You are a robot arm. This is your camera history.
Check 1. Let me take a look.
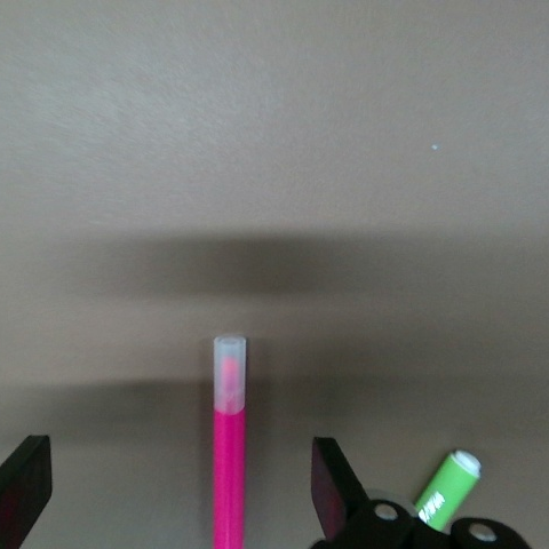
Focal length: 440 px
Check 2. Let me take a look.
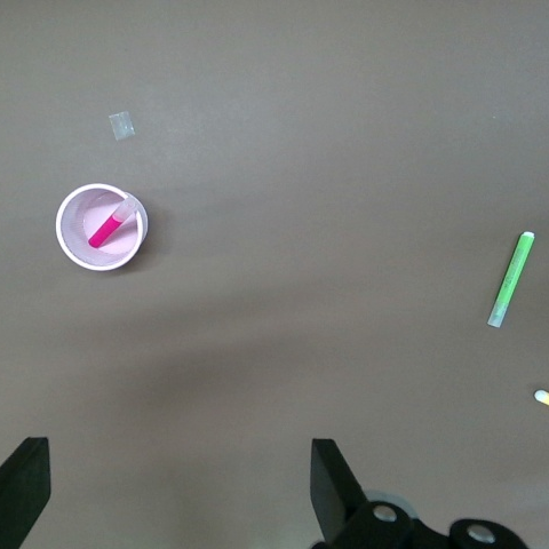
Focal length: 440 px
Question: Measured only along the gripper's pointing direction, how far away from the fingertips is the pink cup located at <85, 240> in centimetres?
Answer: ~38.8 centimetres.

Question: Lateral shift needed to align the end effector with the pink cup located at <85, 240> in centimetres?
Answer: Left by 14.4 centimetres.

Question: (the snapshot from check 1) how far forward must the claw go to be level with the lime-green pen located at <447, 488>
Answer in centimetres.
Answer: ~5.3 centimetres.

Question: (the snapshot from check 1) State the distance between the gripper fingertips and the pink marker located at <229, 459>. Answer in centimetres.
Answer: ~6.8 centimetres.

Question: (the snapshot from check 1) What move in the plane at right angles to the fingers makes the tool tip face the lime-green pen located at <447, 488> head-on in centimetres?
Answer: Right by 13.0 centimetres; down by 4.8 centimetres.

